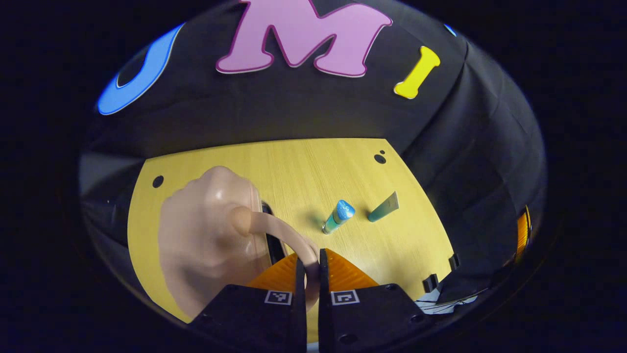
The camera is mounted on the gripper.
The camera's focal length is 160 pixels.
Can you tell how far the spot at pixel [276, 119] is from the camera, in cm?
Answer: Depth: 41.3 centimetres.
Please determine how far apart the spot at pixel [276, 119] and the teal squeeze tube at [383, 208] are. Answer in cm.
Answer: I'd say 39.9 centimetres.
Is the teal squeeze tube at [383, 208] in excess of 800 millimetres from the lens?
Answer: nope
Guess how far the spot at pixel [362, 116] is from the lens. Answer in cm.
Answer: I'd say 48.7 centimetres.
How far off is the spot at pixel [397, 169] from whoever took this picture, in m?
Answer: 0.566 metres, roughly.
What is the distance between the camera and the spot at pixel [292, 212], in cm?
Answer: The camera is 39.0 centimetres from the spot at pixel [292, 212].
